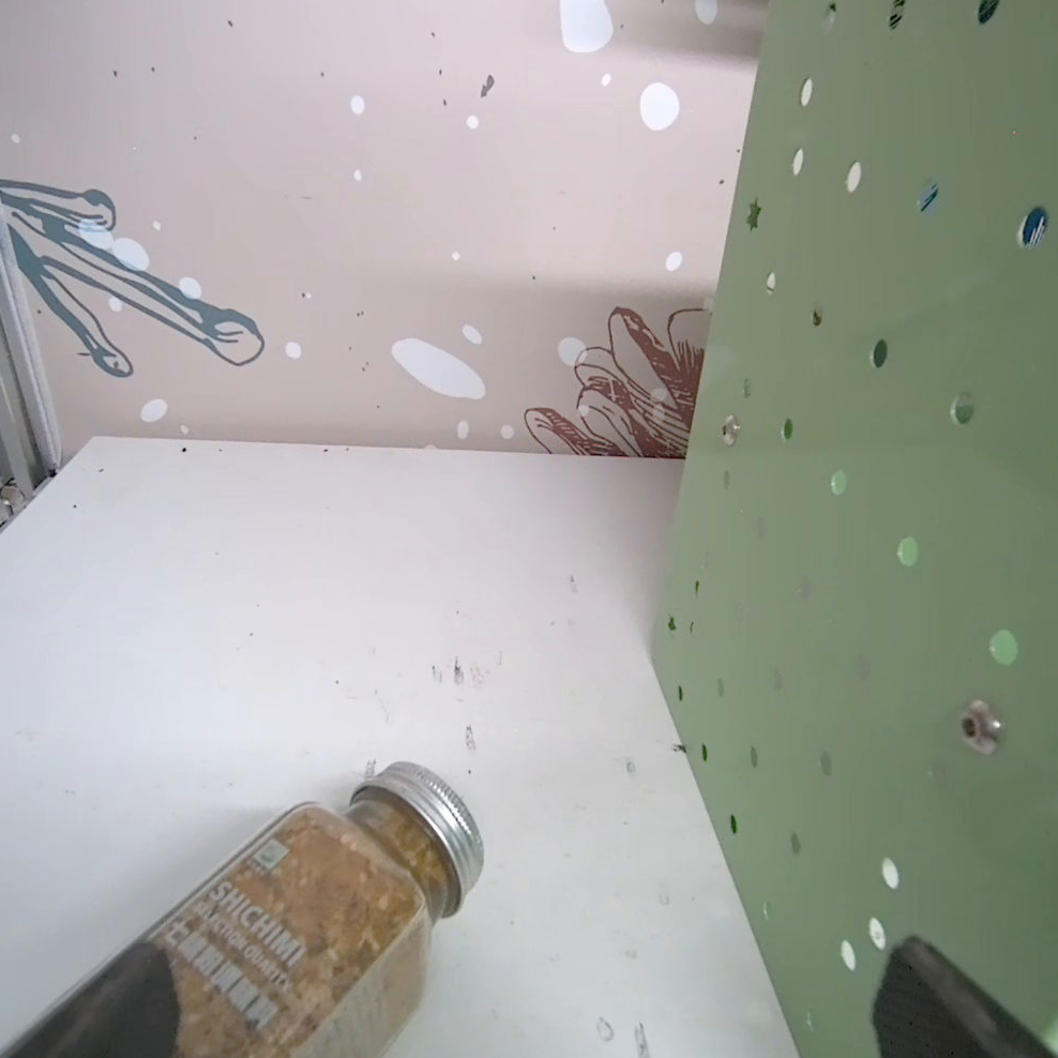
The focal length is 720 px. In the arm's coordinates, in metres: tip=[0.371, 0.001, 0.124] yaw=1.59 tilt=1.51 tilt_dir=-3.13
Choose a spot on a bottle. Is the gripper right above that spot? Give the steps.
Bottle: pixel (296, 943)
Where the gripper would land: below the image
Gap right in the image ≈ -0.045 m
Gap up in the image ≈ 0.045 m
Image right, in the arm's axes = (cos(yaw), sin(yaw)) = (cos(1.59), sin(1.59)) = (-0.019, 1.000)
Image up, in the arm's axes = (-sin(yaw), cos(yaw)) = (-1.000, -0.019)
Move = gap right × image right + gap up × image up = -0.045 × (-0.019, 1.000) + 0.045 × (-1.000, -0.019) = (-0.044, -0.046) m
Target = tip + move = (0.371, 0.001) + (-0.044, -0.046) = (0.327, -0.045) m
Length of the move = √((-0.044)² + (-0.046)²) = 0.064 m
Lined up (within 0.02 m)? 0.064 ≥ 0.02, so no
